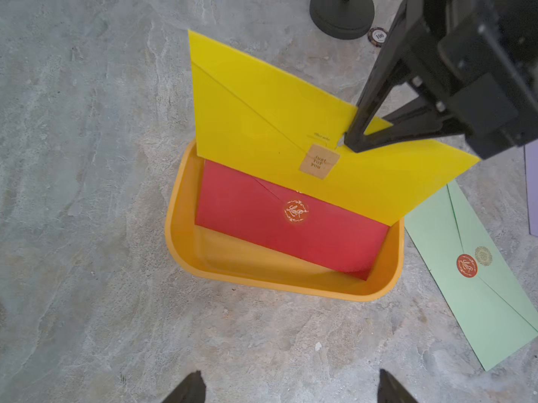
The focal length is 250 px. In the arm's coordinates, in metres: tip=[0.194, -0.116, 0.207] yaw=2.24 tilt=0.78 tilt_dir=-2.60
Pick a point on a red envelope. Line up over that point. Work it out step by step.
Red envelope: pixel (253, 220)
Going straight down, the gripper lands at: (270, 340)
Offset right in the picture ≈ -0.023 m
Offset up in the picture ≈ 0.123 m
Picture right, in the arm's axes = (cos(yaw), sin(yaw)) = (cos(2.24), sin(2.24)) = (-0.620, 0.784)
Picture up, in the arm's axes = (-sin(yaw), cos(yaw)) = (-0.784, -0.620)
Move = offset right × picture right + offset up × picture up = -0.023 × (-0.620, 0.784) + 0.123 × (-0.784, -0.620) = (-0.082, -0.094) m
Goal = tip + move = (0.194, -0.116) + (-0.082, -0.094) = (0.112, -0.210) m
Length of the move = √((-0.082)² + (-0.094)²) = 0.125 m
Lined up to begin with (within 0.02 m)? 0.125 ≥ 0.02, so no
